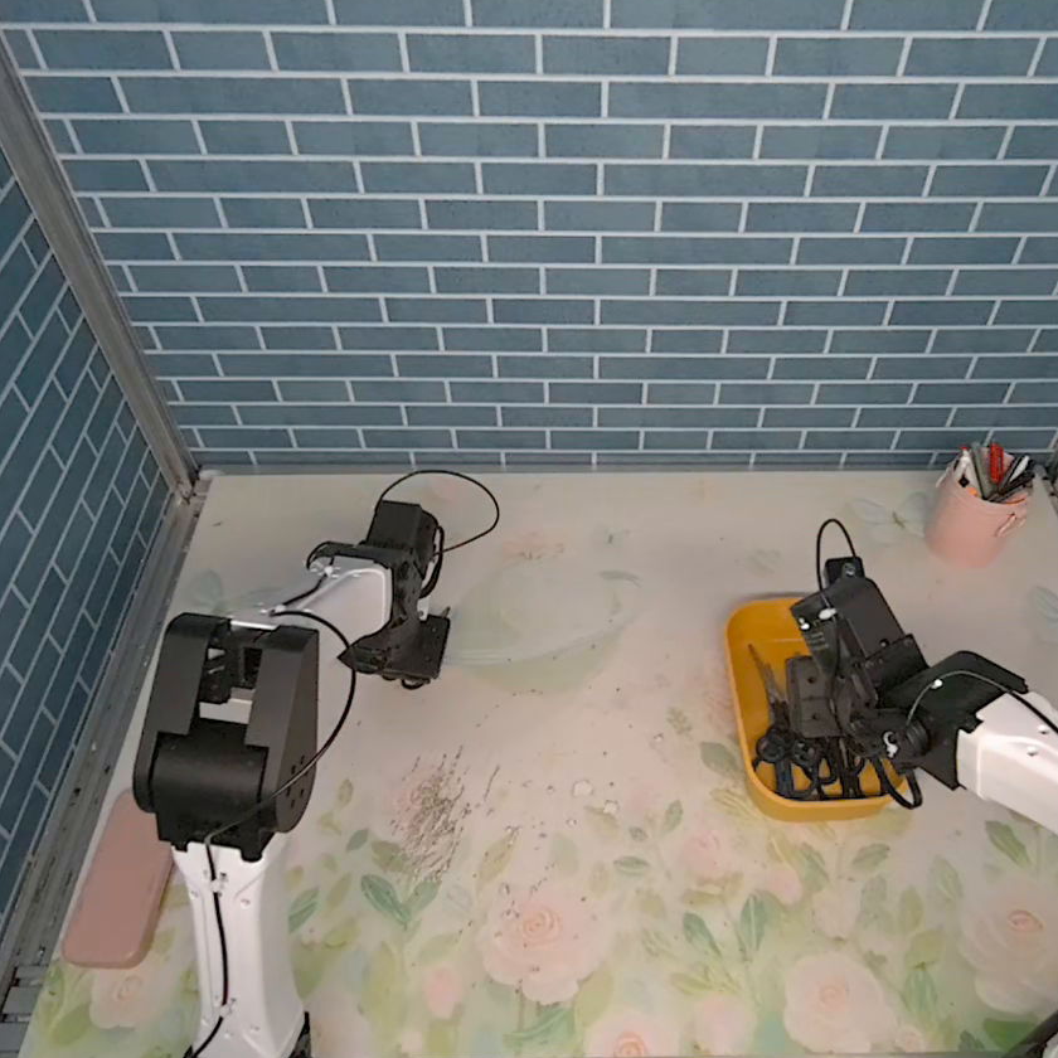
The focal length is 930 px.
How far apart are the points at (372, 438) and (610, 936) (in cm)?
70.6
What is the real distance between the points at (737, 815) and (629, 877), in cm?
12.7
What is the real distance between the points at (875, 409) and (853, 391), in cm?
4.9
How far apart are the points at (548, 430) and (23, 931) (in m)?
0.796
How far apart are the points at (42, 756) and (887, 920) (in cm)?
86.3
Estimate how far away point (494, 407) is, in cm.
119.3
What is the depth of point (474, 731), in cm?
99.9
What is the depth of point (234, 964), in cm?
60.5
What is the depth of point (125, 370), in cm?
112.0
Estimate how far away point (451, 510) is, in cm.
120.4
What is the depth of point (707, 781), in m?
0.958
